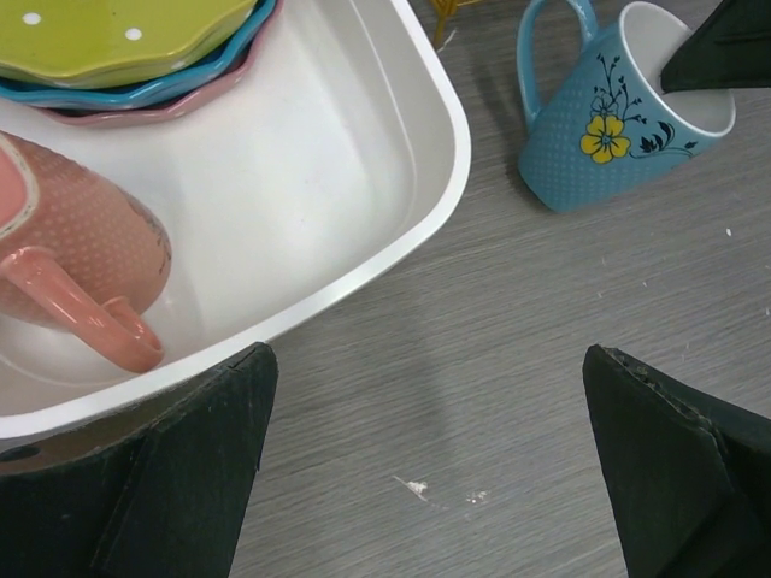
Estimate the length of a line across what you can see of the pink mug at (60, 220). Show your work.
Actual size ≈ 6.9 cm
Endpoints: (16, 317), (85, 168)
Apparent size = sqrt((85 - 16)^2 + (317 - 168)^2) = 164 px
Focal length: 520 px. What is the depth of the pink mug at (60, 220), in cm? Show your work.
Distance from the camera = focal length * actual size / apparent size = 520 * 6.9 / 164 = 21.9 cm
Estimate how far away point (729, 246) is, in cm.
36.7
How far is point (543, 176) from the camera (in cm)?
31.3
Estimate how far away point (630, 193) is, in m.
0.361
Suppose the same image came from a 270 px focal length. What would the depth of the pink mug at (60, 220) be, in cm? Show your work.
Distance from the camera = focal length * actual size / apparent size = 270 * 6.9 / 164 = 11.4 cm
